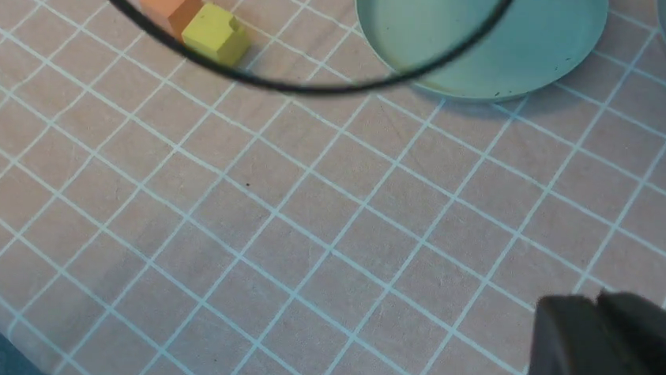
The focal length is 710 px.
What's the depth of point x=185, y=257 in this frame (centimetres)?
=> Around 50.0 centimetres.
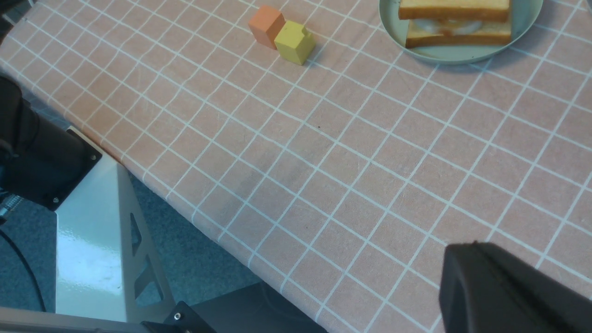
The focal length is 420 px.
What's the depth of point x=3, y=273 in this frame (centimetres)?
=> Around 148.1 centimetres.
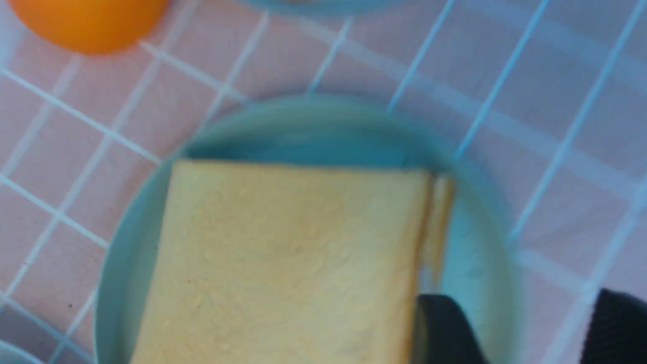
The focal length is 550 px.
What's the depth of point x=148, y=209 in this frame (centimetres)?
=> Around 28.0 centimetres.
